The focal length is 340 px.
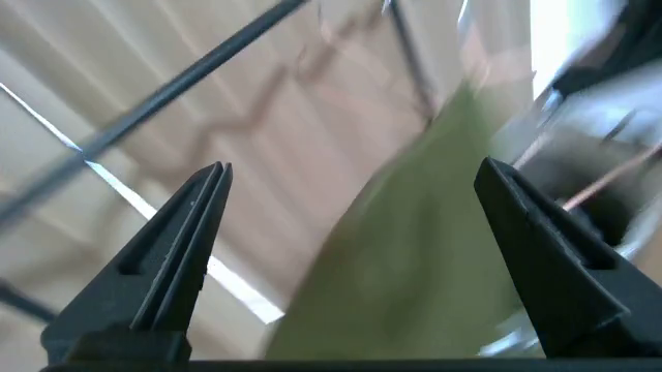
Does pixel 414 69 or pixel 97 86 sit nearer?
pixel 97 86

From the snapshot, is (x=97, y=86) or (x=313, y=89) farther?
(x=313, y=89)

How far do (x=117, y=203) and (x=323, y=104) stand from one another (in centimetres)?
48.1

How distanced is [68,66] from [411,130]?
2.705 feet

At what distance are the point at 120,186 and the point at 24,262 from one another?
0.188 m

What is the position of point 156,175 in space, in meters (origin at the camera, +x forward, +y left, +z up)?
(0.614, 0.310, 0.016)

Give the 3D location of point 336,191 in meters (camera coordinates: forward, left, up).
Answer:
(0.913, -0.027, -0.020)

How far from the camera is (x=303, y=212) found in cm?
87.2

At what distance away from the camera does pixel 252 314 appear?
2.810ft

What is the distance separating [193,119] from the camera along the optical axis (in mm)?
632

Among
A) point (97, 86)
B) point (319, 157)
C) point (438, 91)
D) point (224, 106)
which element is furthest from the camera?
point (438, 91)

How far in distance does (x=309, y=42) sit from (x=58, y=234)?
2.028 feet

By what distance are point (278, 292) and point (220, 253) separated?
225 millimetres

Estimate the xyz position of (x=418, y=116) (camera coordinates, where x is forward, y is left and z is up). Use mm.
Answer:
(1013, -275, 204)

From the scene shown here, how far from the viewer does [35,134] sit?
50.0 centimetres

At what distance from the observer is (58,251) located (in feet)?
1.931

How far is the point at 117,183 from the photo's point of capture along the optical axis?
576 mm

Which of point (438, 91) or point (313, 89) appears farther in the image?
point (438, 91)

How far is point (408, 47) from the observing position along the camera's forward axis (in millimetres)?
905

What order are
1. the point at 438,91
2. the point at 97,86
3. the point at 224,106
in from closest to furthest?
1. the point at 97,86
2. the point at 224,106
3. the point at 438,91

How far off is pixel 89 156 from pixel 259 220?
1.331 ft

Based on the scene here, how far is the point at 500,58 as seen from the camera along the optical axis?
114.4 cm

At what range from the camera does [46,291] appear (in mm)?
566
